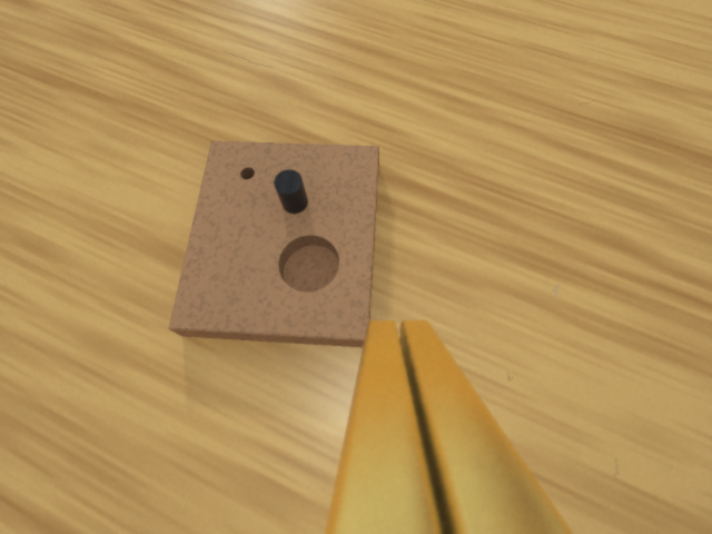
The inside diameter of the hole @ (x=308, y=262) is 2.2 cm.
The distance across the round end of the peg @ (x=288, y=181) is 1.0 cm.
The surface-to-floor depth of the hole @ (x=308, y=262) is 0.9 cm.
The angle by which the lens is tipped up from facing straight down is 22 degrees.
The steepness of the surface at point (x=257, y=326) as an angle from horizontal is 1 degree.
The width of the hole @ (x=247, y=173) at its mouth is 0.5 cm.
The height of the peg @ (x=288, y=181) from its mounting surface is 1.4 cm.
